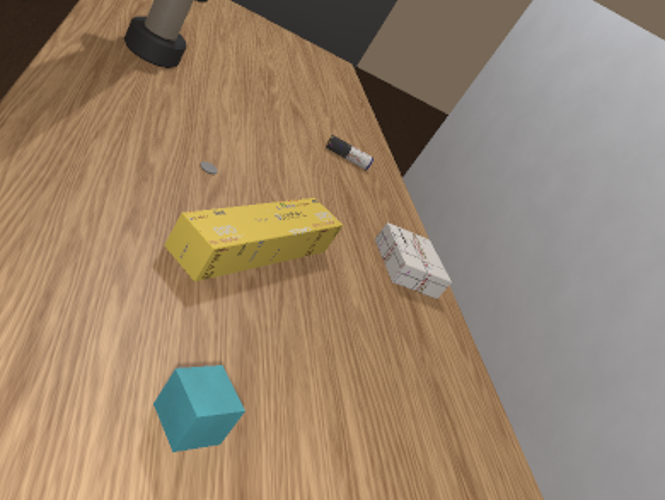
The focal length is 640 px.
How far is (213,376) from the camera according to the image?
403mm

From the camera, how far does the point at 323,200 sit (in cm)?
79.3

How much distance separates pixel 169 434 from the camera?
39.0 centimetres

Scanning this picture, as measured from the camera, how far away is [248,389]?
0.465 m

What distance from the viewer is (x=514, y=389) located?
3.431ft

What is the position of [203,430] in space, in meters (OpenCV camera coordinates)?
(-0.079, 0.111, 0.386)

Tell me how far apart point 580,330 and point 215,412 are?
733mm

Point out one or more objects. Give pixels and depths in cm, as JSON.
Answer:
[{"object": "box", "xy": [411, 261], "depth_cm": 72.3}, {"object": "block", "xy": [198, 406], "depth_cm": 37.6}]

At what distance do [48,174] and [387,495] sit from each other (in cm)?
37.5

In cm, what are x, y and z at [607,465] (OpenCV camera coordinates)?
(34.0, 27.0, 86.1)

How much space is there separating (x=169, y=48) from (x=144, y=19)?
0.213 feet

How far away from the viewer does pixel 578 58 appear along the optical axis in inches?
48.18

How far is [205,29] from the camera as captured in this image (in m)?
1.075

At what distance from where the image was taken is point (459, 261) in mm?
1300
